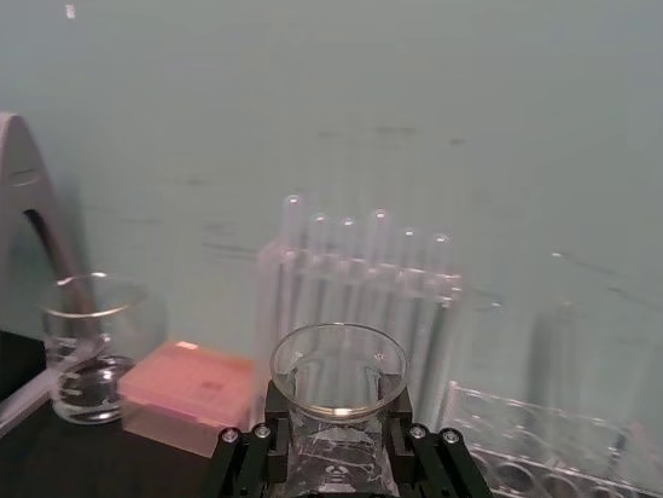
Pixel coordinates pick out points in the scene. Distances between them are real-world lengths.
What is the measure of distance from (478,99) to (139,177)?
31.3cm

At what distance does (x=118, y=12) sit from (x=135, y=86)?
6.2 centimetres

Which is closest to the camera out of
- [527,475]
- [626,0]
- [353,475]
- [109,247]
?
[353,475]

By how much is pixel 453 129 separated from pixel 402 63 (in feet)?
0.209

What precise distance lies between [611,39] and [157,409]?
17.70 inches

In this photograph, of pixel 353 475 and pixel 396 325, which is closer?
pixel 353 475

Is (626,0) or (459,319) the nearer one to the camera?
(626,0)

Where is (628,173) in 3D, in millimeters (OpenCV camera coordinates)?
(215, -55, 349)

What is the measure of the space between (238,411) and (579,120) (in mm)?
348

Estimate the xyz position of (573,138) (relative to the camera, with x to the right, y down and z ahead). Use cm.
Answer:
(17.6, -8.1, 35.0)

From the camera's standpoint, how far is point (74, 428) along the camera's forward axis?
423 mm

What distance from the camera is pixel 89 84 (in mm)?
432

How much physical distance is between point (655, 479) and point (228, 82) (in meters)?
0.481

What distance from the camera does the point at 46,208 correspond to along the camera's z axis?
41.3 centimetres

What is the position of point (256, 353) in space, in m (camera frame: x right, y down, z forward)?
(-0.073, 0.102, 0.461)

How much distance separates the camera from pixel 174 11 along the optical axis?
0.391 m

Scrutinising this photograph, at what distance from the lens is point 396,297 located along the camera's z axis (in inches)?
16.28

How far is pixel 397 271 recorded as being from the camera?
388mm

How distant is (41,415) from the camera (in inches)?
17.01

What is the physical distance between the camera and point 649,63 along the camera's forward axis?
32.5cm

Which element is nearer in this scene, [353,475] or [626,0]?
[353,475]

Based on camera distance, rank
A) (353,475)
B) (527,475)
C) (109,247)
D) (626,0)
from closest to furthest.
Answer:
(353,475), (626,0), (527,475), (109,247)

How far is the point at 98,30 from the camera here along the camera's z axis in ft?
1.356
